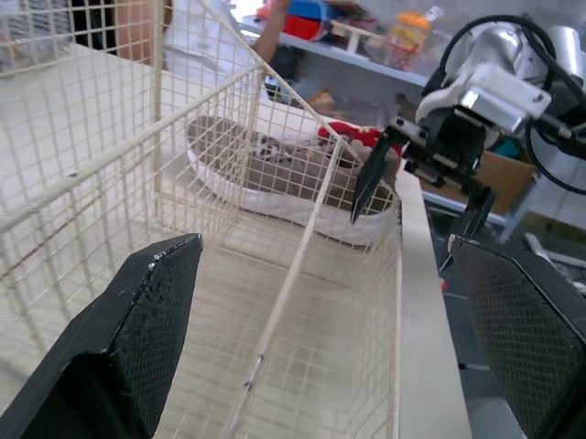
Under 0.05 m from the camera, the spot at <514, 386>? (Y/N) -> N
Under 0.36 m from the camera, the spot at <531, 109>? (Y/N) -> Y
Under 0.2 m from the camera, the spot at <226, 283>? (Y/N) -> N
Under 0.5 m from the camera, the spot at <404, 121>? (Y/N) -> Y
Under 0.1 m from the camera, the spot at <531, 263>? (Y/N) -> Y
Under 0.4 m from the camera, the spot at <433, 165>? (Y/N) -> Y
